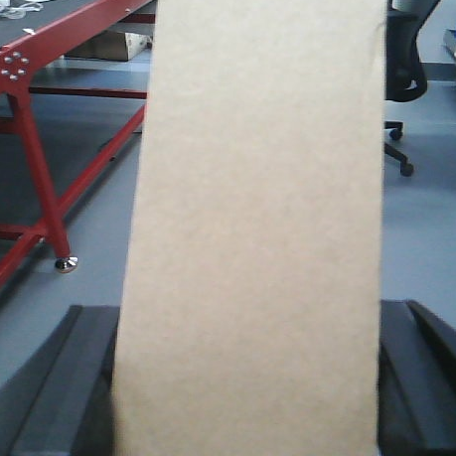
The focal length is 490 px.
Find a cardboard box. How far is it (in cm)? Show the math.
Pixel: (255, 228)
Edge pixels: (133, 214), (380, 220)
Apparent span = √((380 − 133)² + (220 − 214)²) = 247 px
True span ≈ 4.4 cm
Depth = focal length × true span / apparent span = 490 × 4.4 / 247 = 8.7 cm
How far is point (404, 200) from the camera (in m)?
2.015
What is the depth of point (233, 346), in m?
0.082
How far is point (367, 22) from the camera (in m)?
0.093
